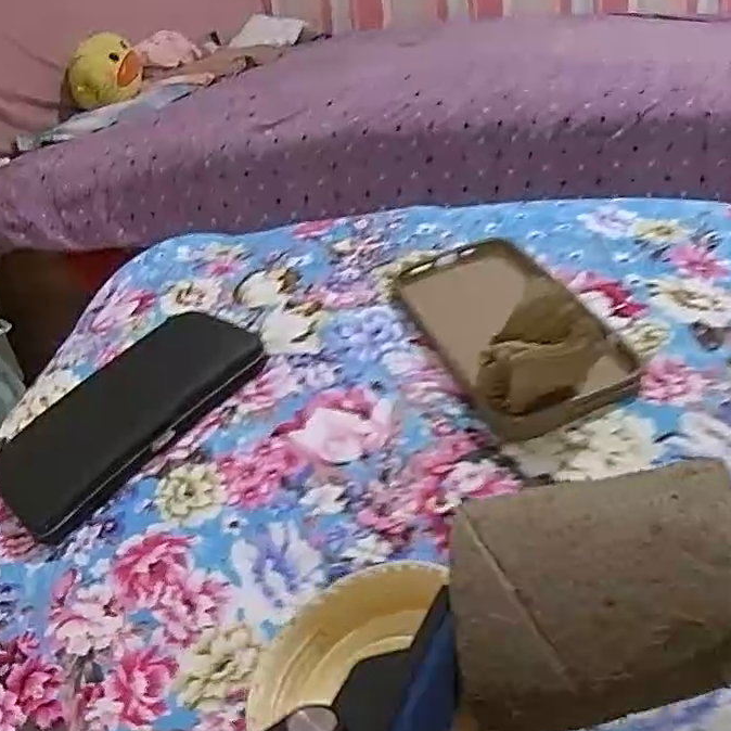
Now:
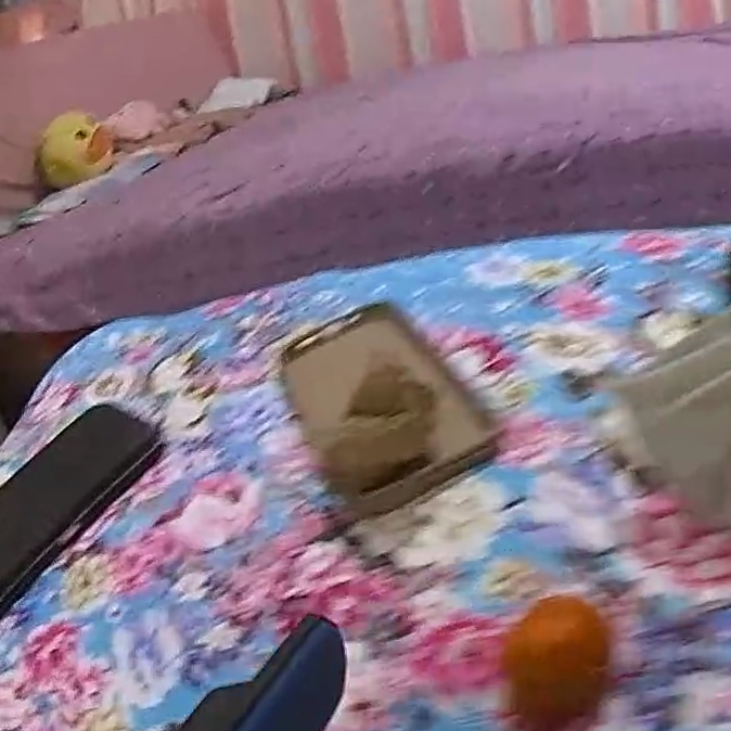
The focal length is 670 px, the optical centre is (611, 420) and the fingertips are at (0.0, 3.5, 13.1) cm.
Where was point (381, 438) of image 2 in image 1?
[554, 360]
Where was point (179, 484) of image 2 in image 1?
[294, 396]
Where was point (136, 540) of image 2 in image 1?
[249, 450]
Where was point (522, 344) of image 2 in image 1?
[647, 293]
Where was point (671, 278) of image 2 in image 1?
out of view
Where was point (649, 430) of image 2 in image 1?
out of view
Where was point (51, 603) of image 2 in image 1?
[145, 513]
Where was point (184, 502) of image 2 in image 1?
[304, 415]
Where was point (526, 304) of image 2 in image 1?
[645, 257]
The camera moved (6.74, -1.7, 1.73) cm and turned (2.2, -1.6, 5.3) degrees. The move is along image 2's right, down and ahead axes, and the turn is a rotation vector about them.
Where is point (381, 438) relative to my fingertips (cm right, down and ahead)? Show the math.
In image 1: (554, 360)
Lens distortion: small
Corrected for the turn = (554, 360) rotated by (-2.2, 1.6, -5.3) degrees = (569, 391)
Parallax in x = 569 − 381 = 188 px
Pixels from centre = 569 − 611 = -42 px
Depth = (focal length × move right − pixels from centre × move ahead) ÷ parallax = (670 × 6.74 − (-42) × 1.73) ÷ 188 = (4515.8 − (-72.66)) ÷ 188 = 4588.46 ÷ 188 = 24.4 cm
Right of the camera ≈ -8.7 cm
Down from the camera ≈ 0.7 cm
Offset = (right, down, depth) − fingertips = (-8.7, 0.7, 24.4) − (0.0, 3.5, 13.1) = (-8.7, -2.8, 11.3) cm
Would the fingertips close on that exact spot? no
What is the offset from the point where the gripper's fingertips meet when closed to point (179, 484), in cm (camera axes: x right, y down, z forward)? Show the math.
In image 1: (294, 396)
Lens distortion: too large to triangulate
Depth ≈ 26.7 cm
Right of the camera ≈ -20.3 cm
Down from the camera ≈ 3.0 cm
Offset = (right, down, depth) − fingertips = (-20.3, 3.0, 26.7) − (0.0, 3.5, 13.1) = (-20.3, -0.5, 13.6) cm
Would the fingertips close on that exact spot? no
